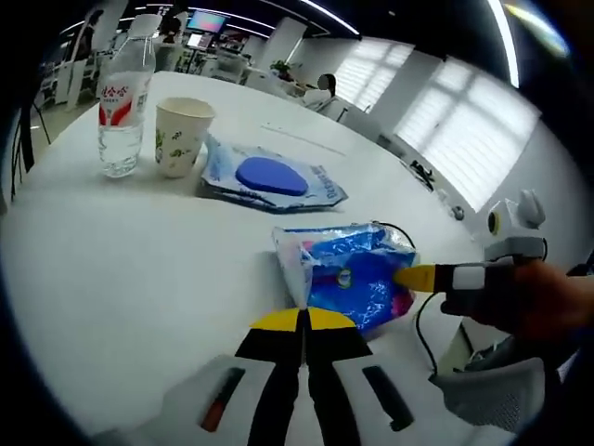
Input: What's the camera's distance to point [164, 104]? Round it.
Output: approximately 6 inches
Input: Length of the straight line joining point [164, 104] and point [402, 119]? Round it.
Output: approximately 129 inches
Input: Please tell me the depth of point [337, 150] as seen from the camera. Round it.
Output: approximately 24 inches
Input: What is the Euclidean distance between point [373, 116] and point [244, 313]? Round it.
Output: approximately 144 inches
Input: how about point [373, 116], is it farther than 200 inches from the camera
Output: no
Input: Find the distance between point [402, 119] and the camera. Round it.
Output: approximately 99 inches
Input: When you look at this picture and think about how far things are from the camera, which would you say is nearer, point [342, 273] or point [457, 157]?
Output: point [342, 273]
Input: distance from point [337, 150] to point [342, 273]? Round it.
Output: approximately 21 inches
